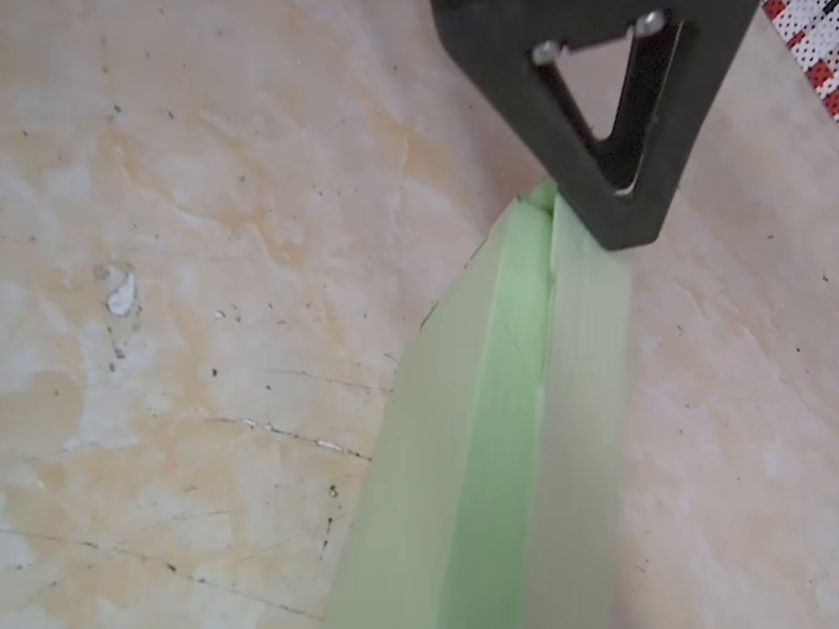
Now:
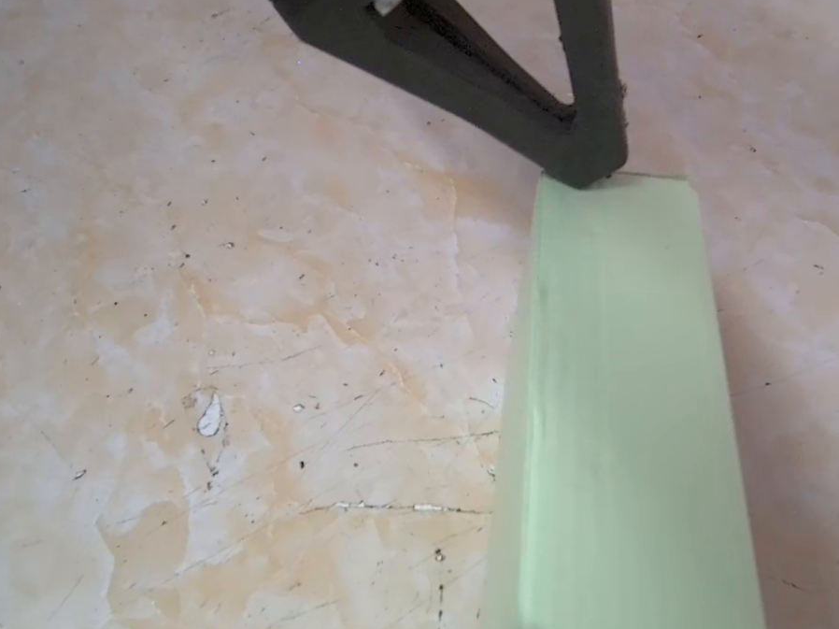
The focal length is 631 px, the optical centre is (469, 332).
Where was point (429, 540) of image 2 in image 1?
[326, 475]
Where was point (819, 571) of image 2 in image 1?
[624, 571]
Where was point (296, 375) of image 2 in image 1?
[222, 280]
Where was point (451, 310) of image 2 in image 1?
[383, 265]
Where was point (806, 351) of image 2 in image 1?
[655, 395]
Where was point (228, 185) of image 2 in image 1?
[176, 47]
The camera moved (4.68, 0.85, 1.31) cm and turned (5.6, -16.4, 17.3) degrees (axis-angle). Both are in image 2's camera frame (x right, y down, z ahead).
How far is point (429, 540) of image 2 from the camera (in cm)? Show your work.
Match in image 1: (326, 475)
Lens distortion: small, but non-square pixels can throw off triangulation
Depth by eye ~ 21.5 cm
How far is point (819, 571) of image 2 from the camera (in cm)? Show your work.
Match in image 1: (624, 571)
Lens distortion: small, but non-square pixels can throw off triangulation
Depth by eye ~ 21.1 cm
